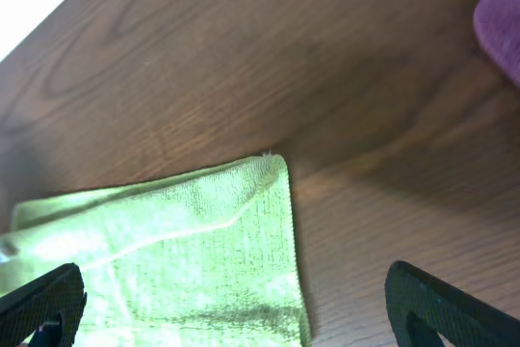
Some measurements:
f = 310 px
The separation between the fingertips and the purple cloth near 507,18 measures 21 centimeters.
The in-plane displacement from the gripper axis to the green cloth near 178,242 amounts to 4 centimeters to the left and 8 centimeters down.
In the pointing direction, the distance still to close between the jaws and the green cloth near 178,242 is 13 centimeters.
